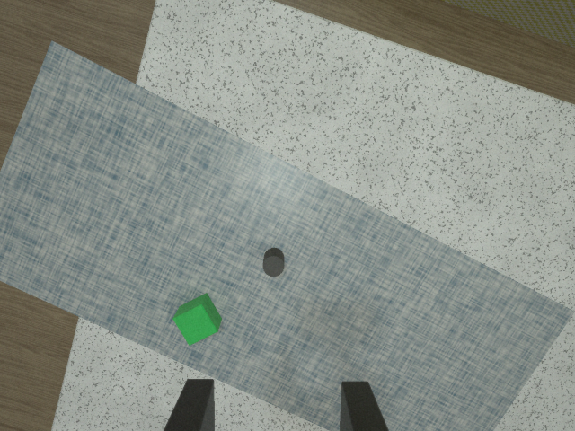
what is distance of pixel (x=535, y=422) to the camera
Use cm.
around 51.2 cm
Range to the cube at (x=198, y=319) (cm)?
around 44.7 cm
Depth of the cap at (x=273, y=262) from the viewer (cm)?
around 43.8 cm
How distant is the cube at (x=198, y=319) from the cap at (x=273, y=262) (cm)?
around 9.4 cm
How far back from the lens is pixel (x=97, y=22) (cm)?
around 105.8 cm
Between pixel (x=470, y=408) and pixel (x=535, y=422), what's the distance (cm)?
around 7.8 cm
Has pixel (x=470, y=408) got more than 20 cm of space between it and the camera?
yes
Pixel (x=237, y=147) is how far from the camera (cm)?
around 44.6 cm
